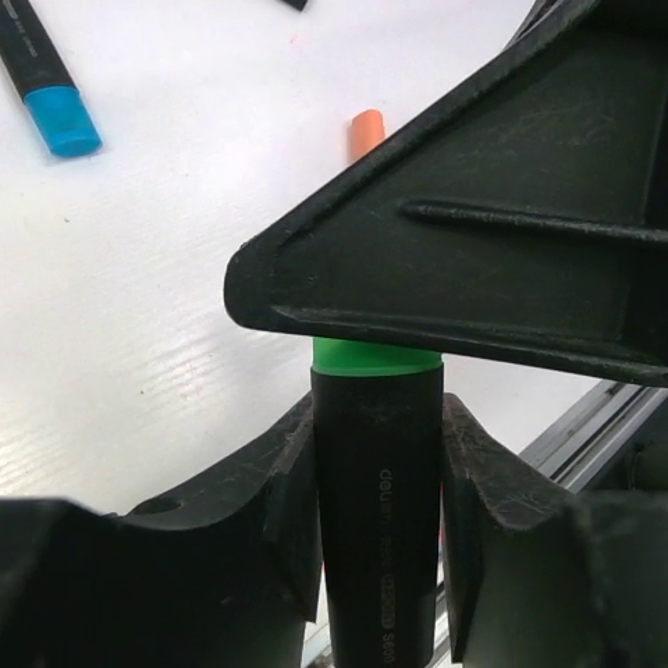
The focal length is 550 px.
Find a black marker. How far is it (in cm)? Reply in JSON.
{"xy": [42, 80], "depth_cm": 28.2}
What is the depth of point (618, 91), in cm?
9.2
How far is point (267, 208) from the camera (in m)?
0.34
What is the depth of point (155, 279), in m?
0.30
